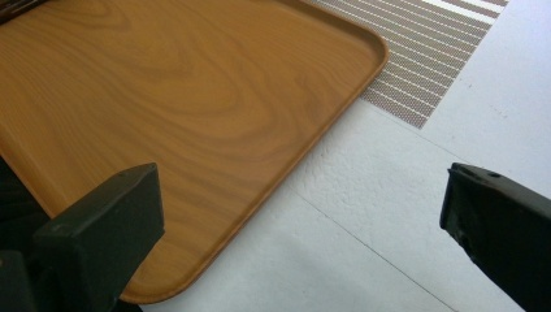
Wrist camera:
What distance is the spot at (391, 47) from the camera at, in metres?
0.251 metres
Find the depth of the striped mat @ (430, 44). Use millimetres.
252 millimetres
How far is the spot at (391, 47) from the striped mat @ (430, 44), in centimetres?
3.6 centimetres
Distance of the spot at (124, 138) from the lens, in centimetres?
20.8 centimetres
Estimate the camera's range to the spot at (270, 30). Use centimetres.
26.1 centimetres
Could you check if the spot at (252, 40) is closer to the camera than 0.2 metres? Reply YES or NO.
NO
